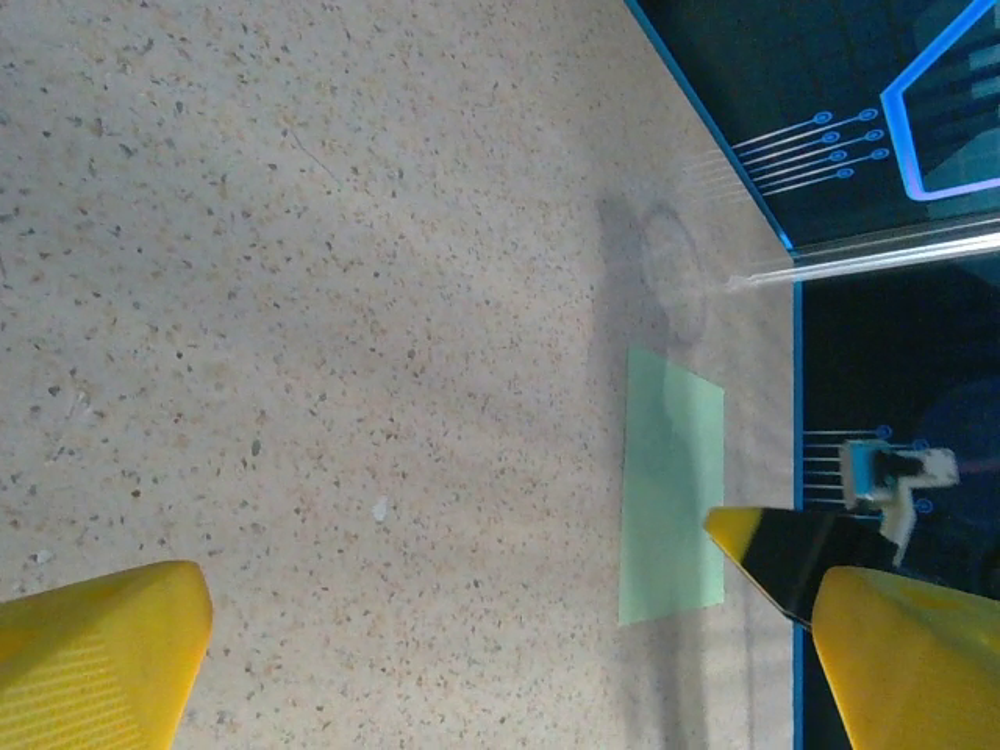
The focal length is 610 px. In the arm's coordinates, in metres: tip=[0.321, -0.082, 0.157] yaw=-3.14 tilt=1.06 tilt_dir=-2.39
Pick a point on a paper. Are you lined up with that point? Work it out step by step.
Paper: at (675, 430)
Spot straight below the gripper: (128, 532)
Gap right in the image ≈ 0.401 m
Gap up in the image ≈ 0.054 m
Image right, in the arm's axes = (cos(yaw), sin(yaw)) = (cos(-3.14), sin(-3.14)) = (-1.000, -0.002)
Image up, in the arm's axes = (-sin(yaw), cos(yaw)) = (0.002, -1.000)
Move = gap right · image right + gap up · image up = 0.401 · (-1.000, -0.002) + 0.054 · (0.002, -1.000) = (-0.401, -0.055) m
Goal = tip + move = (0.321, -0.082) + (-0.401, -0.055) = (-0.080, -0.137) m
Distance to move = √((-0.401)² + (-0.055)²) = 0.405 m
Lined up (within 0.02 m)? 0.405 ≥ 0.02, so no
